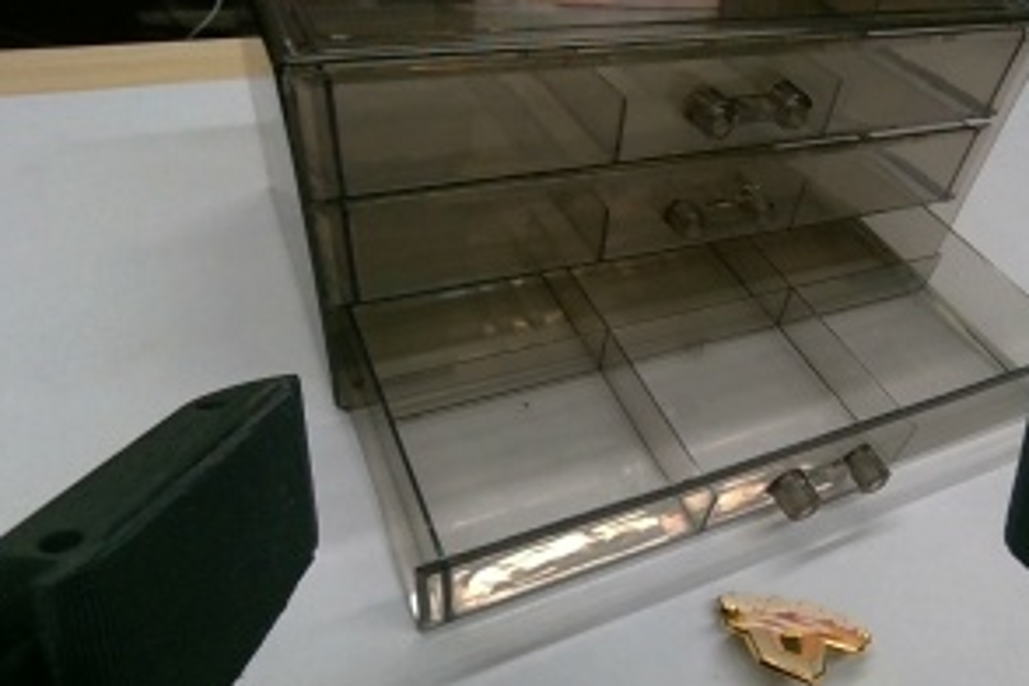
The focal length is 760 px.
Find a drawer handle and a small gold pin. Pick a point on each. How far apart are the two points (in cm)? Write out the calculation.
Drawer handle: at (719, 110), depth: about 19.9 cm
Small gold pin: at (789, 631), depth: about 18.4 cm
Offset in the image plane: about 13.3 cm
Depth offset = 19.9 - 18.4 = 1.5 cm
Total distance = sqrt(offset in the image plane^2 + depth offset^2) = sqrt(13.3^2 + 1.5^2) = 13.4 cm
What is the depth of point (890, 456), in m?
0.233
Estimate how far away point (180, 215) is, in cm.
28.1
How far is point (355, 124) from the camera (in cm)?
16.8
